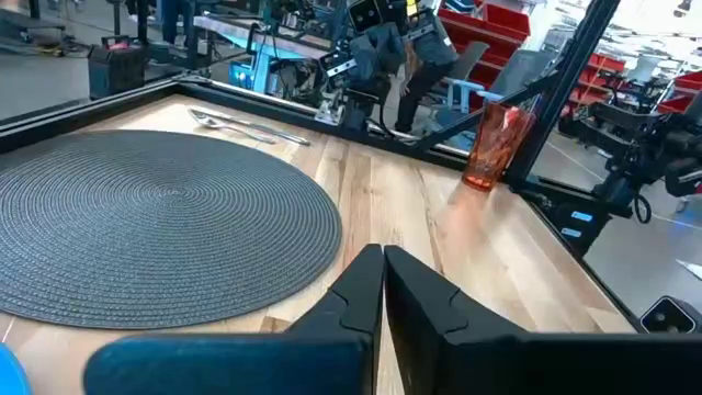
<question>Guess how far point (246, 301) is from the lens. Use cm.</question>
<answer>29.9cm.</answer>
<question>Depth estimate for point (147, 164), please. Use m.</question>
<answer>0.450m.</answer>
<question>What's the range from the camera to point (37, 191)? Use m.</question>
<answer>0.347m.</answer>
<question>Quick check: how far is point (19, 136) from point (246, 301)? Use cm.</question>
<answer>34.9cm.</answer>
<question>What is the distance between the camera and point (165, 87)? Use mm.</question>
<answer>688mm.</answer>
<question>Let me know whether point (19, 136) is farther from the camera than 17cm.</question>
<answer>Yep.</answer>
